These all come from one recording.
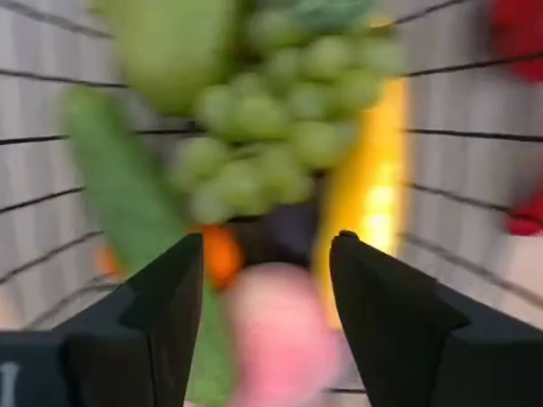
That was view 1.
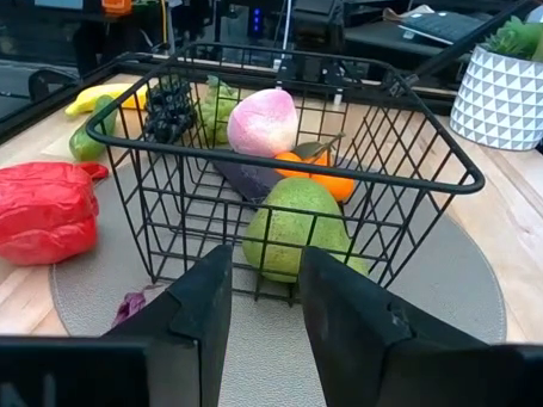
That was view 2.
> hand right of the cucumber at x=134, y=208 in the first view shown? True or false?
True.
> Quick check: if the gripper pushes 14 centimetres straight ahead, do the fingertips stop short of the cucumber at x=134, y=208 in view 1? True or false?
False.
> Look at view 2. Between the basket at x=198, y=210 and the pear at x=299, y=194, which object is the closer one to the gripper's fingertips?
pear
